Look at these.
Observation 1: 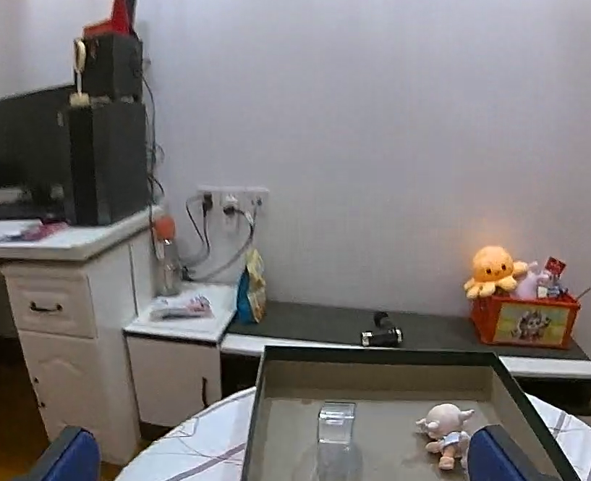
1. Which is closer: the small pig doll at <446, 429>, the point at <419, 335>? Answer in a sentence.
It's the small pig doll at <446, 429>.
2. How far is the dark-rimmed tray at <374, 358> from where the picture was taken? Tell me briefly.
Close to 0.49 m.
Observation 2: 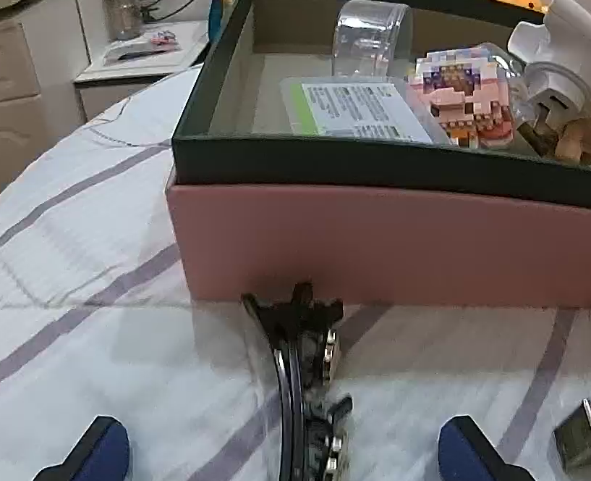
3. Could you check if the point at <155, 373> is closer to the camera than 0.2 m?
yes
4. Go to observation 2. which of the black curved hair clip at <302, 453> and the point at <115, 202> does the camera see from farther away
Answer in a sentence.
That's the point at <115, 202>.
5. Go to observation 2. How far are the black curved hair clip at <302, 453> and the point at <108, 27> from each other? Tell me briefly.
~1.28 m
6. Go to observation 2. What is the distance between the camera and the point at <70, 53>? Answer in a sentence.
It's roughly 0.92 m from the lens.
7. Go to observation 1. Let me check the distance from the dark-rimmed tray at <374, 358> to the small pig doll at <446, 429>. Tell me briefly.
Best guess: 0.13 m.
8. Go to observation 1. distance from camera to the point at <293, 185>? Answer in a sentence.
The depth is 1.45 m.
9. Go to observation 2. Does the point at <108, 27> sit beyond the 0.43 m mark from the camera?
yes
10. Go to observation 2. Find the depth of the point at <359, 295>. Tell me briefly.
Looks like 0.14 m.
